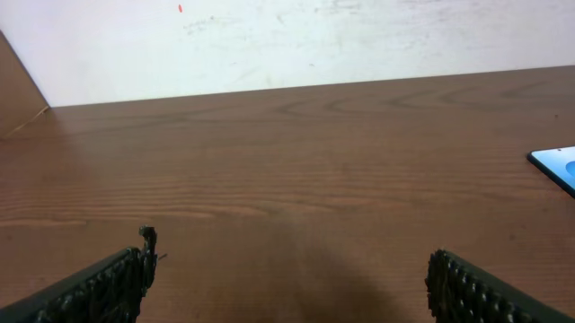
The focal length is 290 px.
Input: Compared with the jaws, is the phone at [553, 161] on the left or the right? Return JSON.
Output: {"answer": "right"}
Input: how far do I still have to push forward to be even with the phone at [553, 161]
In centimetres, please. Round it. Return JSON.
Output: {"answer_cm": 23}
